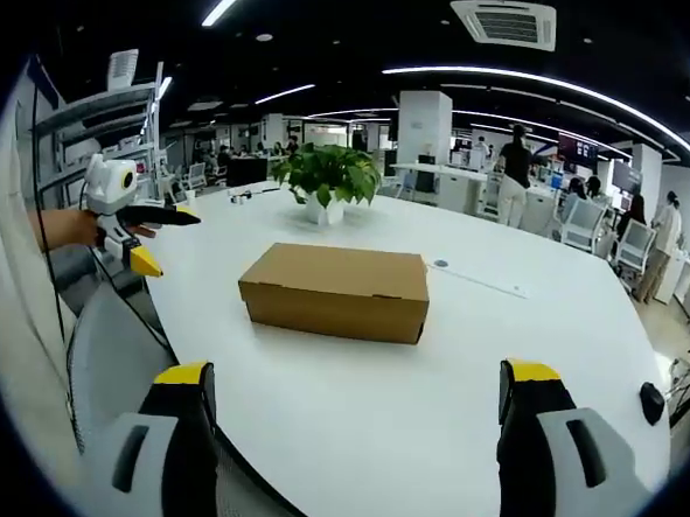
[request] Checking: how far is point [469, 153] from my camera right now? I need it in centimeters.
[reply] 466.5 cm
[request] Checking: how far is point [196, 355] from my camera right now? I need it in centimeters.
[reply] 32.9 cm
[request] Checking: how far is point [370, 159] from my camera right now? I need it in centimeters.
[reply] 81.0 cm
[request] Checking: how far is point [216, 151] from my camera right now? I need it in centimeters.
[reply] 548.3 cm
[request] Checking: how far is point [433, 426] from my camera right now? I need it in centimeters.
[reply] 23.5 cm
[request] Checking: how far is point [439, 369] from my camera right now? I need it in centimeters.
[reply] 31.8 cm
